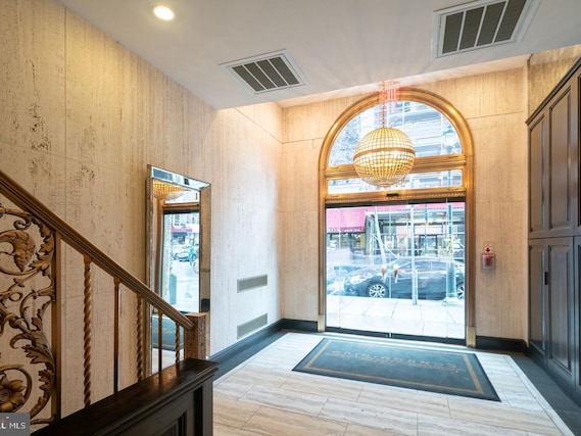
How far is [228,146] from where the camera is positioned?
4.43 m

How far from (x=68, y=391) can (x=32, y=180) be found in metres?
1.54

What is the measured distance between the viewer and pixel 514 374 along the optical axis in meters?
3.85

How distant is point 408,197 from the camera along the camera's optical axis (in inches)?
206

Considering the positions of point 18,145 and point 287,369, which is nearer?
point 18,145

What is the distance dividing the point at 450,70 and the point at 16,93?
523 cm

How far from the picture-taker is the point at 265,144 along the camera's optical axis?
18.0 ft

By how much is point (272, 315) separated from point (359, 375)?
6.83ft

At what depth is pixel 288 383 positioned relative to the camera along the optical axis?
360 cm

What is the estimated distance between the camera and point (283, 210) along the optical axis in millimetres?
6026

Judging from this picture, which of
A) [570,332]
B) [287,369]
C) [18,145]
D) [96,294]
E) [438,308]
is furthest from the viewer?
[438,308]

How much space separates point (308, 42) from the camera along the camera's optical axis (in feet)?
9.08

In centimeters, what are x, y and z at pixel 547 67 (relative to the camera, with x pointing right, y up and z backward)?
(330, 193, -412)

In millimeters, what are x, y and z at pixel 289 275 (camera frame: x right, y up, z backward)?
(-22, -1072, -5945)

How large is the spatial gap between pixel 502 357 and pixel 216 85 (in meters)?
5.12

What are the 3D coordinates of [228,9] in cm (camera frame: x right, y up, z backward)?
(-47, 156, -237)

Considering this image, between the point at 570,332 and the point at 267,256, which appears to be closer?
the point at 570,332

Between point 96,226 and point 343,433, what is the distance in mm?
2679

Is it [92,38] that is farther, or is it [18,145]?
[92,38]

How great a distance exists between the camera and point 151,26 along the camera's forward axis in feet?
8.37

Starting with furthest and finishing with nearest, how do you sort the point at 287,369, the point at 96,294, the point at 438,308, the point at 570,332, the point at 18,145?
the point at 438,308
the point at 287,369
the point at 570,332
the point at 96,294
the point at 18,145

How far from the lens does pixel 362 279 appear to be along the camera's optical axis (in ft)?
18.2

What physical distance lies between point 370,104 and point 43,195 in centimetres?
493
